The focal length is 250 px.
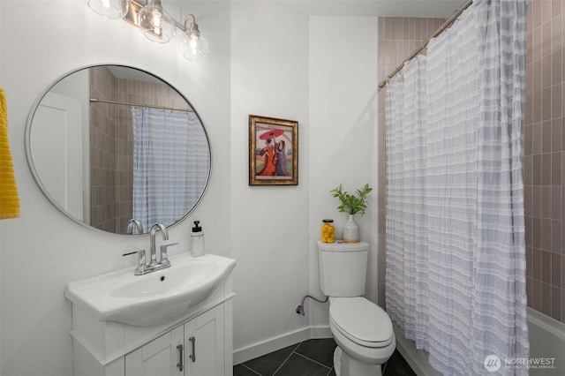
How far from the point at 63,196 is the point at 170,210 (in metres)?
0.49

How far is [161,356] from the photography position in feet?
3.53

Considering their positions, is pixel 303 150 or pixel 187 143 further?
pixel 303 150

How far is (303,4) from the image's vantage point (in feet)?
6.32

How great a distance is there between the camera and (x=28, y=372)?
1034mm

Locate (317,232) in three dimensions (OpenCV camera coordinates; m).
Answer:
(0.28, 0.36, 2.06)

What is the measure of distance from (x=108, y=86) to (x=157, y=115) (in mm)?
259

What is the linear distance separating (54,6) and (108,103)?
42cm

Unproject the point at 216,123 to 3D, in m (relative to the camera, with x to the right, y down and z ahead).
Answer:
(-0.44, -0.44, 1.70)

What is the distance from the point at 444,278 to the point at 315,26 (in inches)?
78.3

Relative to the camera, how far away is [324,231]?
1.97m

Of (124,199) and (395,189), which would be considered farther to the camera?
(395,189)

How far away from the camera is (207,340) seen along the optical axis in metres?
1.28

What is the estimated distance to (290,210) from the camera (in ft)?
6.51

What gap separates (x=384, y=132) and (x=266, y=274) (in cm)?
147

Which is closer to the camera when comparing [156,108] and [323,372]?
[156,108]

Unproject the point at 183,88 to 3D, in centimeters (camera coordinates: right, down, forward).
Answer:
(-60, -60, 154)

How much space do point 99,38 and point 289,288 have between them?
6.35 ft

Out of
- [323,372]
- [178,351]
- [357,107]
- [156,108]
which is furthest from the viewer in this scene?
[357,107]

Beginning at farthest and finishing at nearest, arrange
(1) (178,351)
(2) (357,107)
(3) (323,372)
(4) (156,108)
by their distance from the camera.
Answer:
1. (2) (357,107)
2. (3) (323,372)
3. (4) (156,108)
4. (1) (178,351)

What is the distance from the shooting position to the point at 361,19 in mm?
2066

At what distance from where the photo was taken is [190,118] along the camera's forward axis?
5.15 ft

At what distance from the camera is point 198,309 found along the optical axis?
1238 mm
